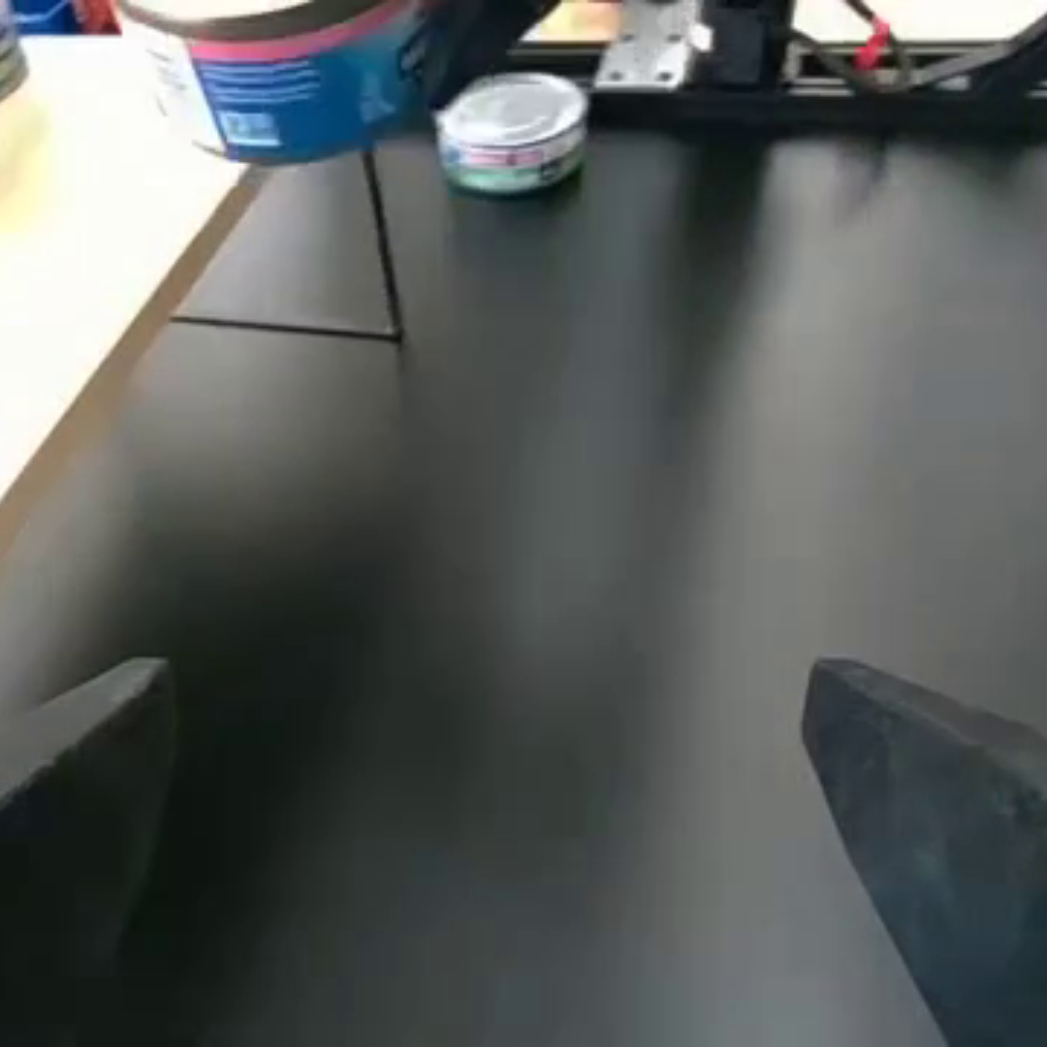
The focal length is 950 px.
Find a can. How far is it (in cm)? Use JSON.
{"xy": [513, 132], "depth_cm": 52.8}
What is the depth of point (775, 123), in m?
0.559
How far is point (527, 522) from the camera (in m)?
0.388
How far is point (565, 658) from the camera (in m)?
0.343
